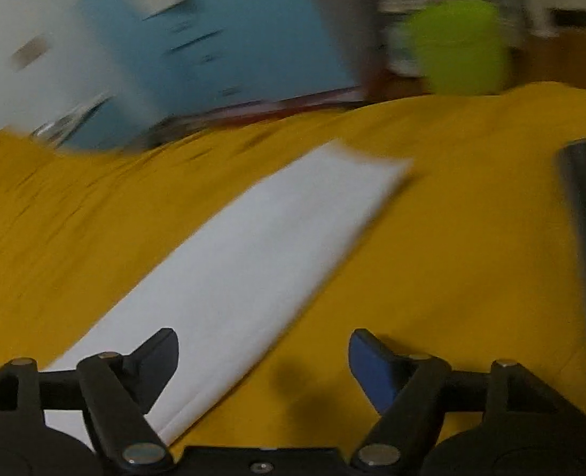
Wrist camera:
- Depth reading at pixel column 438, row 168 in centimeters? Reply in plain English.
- Approximately 19.6 cm.
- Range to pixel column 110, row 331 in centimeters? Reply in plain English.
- Pixel column 110, row 331 sits about 22.7 cm away.
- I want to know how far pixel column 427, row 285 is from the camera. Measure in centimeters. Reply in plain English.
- Depth: 15.3 cm.
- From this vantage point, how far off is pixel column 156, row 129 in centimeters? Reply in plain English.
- About 173.7 cm from the camera.
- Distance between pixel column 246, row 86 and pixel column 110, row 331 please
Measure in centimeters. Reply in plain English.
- Best guess: 132.8 cm.
